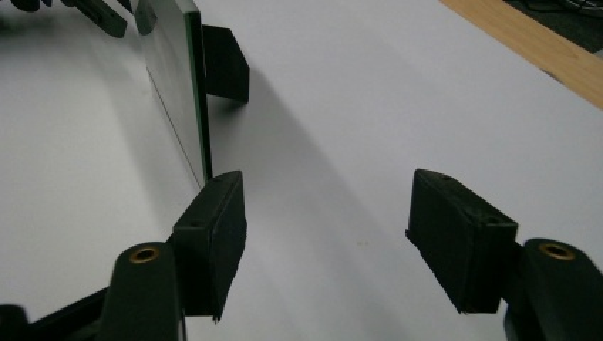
Distance between point (415,155) and the dark back leg @ (225,63) please
(in m)
0.175 metres
Distance between point (509,41) and point (573,178) please
(in m)
0.173 metres
Distance between point (425,237) and point (229,53) please
(in m)
0.220 metres
Distance between point (347,36) and point (255,101) please
(in m)
0.129 metres
What depth does the camera see the dark back leg @ (225,63) at? (in m)
0.256 metres
distance from camera to point (425,237)? (in m)
0.090 metres
Give me the depth of point (255,101). (in m)
0.286 metres
Is distance camera to point (415,155) smaller than 0.14 metres? Answer yes or no.
no
